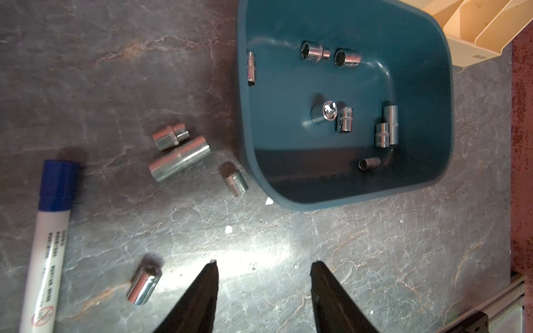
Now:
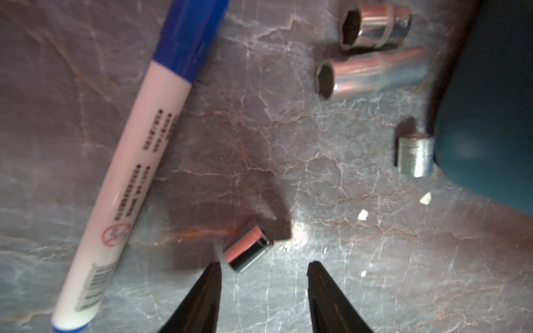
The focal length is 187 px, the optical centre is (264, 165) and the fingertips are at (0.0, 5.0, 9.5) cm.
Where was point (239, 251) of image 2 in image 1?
[138, 292]
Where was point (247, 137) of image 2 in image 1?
[122, 219]
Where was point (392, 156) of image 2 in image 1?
[229, 188]
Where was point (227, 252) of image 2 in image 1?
[129, 296]
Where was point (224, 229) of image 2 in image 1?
[128, 281]
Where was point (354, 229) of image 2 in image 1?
[227, 241]
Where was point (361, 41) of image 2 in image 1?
[163, 147]
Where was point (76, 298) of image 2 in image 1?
out of view
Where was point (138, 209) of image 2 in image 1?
[56, 294]
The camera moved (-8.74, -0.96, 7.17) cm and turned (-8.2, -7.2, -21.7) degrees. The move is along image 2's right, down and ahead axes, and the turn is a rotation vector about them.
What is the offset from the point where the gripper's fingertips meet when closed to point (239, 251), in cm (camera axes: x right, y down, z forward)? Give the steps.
Match in image 1: (138, 292)
Lens distortion: small
Corrected for the turn = (138, 292) rotated by (8.2, 7.2, 21.7) degrees = (148, 206)
Disparity in x = 148 - 239 = -91 px
Pixels from centre = 148 - 264 = -116 px
Depth = (focal length × move right - pixels from centre × move ahead) / disparity = (187 × (-8.74) - (-116) × 7.17) / (-91) = (-1634.38 - (-831.72)) / (-91) = -802.66 / (-91) = 8.8 cm
Right of the camera ≈ -1.1 cm
Down from the camera ≈ 3.8 cm
Offset = (right, down, depth) - fingertips = (-1.1, 3.8, 8.8) - (0.0, 5.0, 9.5) = (-1.1, -1.2, -0.7) cm
If I closed now, would that point be between the fingertips? maybe
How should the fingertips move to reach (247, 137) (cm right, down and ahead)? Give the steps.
Match in image 1: (122, 219)
Lens distortion: small
Corrected for the turn = (122, 219) rotated by (8.2, 7.2, 21.7) degrees = (153, 142)
Disparity in x = 153 - 247 = -94 px
Pixels from centre = 153 - 264 = -111 px
Depth = (focal length × move right - pixels from centre × move ahead) / disparity = (187 × (-8.74) - (-111) × 7.17) / (-94) = (-1634.38 - (-795.87)) / (-94) = -838.51 / (-94) = 8.9 cm
Right of the camera = (x - centre x) × depth / focal length = (247 - 264) × 8.9 / 187 = -0.8 cm
Down from the camera = (y - centre y) × depth / focal length = (137 - 165) × 8.9 / 187 = -1.3 cm
Offset = (right, down, depth) - fingertips = (-0.8, -1.3, 8.9) - (0.0, 5.0, 9.5) = (-0.8, -6.3, -0.6) cm
If I closed now, would that point be between the fingertips? no
